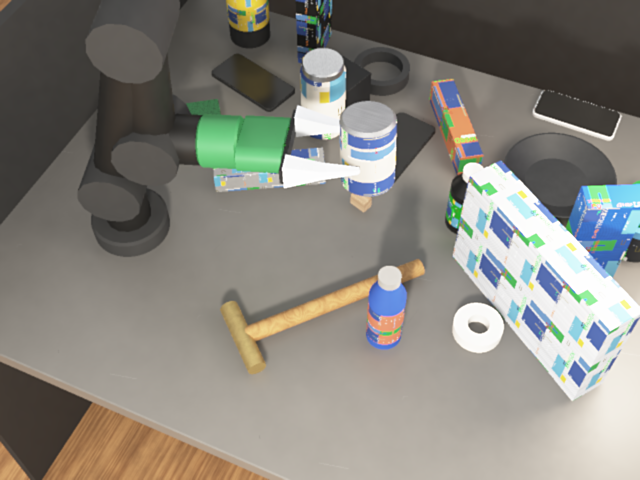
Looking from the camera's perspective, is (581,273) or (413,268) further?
(413,268)

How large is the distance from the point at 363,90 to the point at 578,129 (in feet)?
1.221

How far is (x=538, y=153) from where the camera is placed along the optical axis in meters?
1.408

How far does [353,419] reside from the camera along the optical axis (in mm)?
1141

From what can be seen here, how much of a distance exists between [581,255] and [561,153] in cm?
38.9

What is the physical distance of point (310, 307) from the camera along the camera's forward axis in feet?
3.989

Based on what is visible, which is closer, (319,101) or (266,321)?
(266,321)

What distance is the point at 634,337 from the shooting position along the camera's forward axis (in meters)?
1.212

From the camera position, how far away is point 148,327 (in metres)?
1.228

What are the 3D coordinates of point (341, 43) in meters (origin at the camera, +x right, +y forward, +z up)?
(0.040, 1.585, 0.367)

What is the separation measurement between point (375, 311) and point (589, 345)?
27.4 cm

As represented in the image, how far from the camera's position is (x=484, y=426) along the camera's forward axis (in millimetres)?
1134

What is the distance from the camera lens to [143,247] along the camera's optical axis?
1.288 meters

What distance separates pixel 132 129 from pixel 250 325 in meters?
0.318

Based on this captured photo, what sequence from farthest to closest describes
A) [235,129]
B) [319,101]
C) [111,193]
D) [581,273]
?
1. [319,101]
2. [111,193]
3. [235,129]
4. [581,273]

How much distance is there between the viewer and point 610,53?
5.805ft

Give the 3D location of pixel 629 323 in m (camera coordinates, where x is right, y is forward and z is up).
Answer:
(0.373, 1.021, -0.101)

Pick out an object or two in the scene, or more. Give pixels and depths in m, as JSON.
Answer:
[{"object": "can", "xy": [368, 147], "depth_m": 1.077}, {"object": "hammer", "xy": [297, 315], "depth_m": 1.210}]
